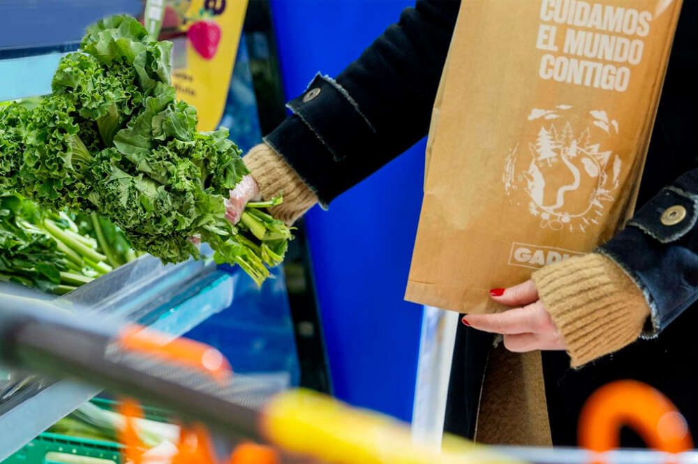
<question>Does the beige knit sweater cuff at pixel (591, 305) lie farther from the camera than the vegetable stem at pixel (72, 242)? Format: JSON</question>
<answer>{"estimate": false}</answer>
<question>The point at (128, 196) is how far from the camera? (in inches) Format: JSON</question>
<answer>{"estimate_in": 37.1}</answer>
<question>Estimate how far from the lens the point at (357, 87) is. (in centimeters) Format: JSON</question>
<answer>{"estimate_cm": 115.1}</answer>
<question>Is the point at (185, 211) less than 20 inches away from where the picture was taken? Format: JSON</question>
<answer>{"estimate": false}</answer>
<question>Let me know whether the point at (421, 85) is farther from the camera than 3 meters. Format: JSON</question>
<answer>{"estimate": false}</answer>
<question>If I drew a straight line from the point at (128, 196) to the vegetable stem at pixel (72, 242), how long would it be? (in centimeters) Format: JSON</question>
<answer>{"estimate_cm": 32.3}</answer>
